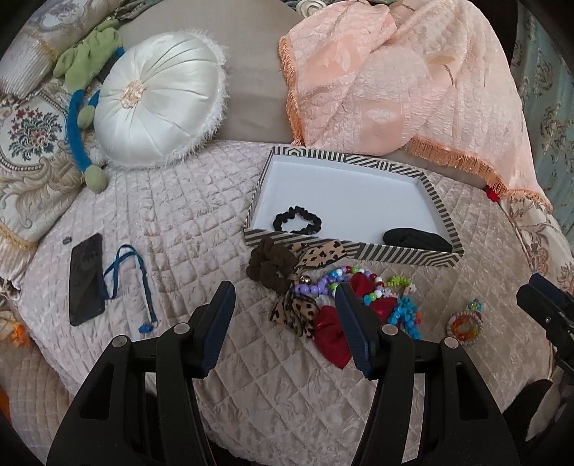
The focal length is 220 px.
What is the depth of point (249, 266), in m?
0.259
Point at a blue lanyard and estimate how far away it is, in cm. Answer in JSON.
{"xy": [144, 329], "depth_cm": 19.7}
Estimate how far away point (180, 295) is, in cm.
23.7
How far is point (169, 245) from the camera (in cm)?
28.9
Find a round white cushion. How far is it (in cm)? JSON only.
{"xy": [162, 96], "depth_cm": 34.8}
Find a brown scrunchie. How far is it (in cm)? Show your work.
Location: (272, 262)
Edges: (262, 284), (283, 246)
Size in pixels = sqrt((283 - 262)**2 + (284 - 246)**2) = 43 px
Physical size ~ 4.9 cm
Depth = focal length * physical size / size in pixels = 220 * 4.9 / 43 = 25.1 cm
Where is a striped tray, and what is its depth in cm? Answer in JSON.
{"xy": [363, 251], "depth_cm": 27.0}
